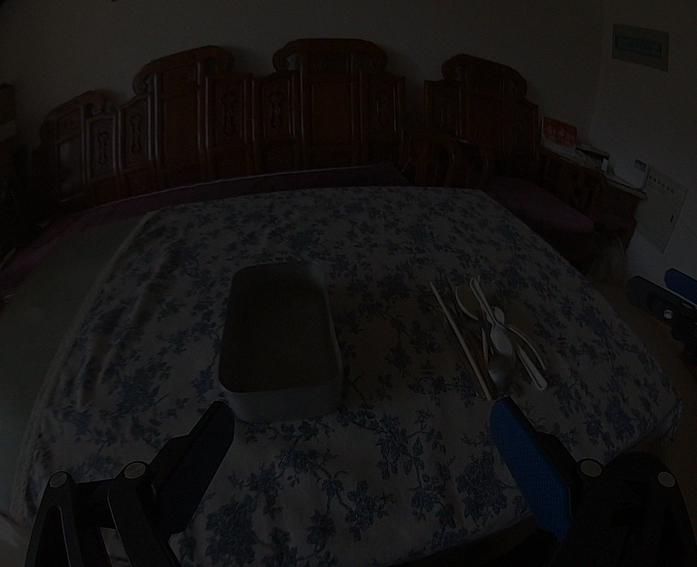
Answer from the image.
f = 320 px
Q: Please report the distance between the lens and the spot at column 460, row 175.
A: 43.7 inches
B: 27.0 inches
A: A
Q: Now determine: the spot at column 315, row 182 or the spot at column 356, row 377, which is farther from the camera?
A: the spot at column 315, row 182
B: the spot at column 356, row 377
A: A
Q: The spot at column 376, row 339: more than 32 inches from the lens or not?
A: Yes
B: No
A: B
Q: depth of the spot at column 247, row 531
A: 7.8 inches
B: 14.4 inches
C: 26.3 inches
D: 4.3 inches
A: A
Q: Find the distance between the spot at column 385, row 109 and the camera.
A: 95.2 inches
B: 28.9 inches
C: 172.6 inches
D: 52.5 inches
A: D
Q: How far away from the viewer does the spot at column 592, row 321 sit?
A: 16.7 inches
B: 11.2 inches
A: A
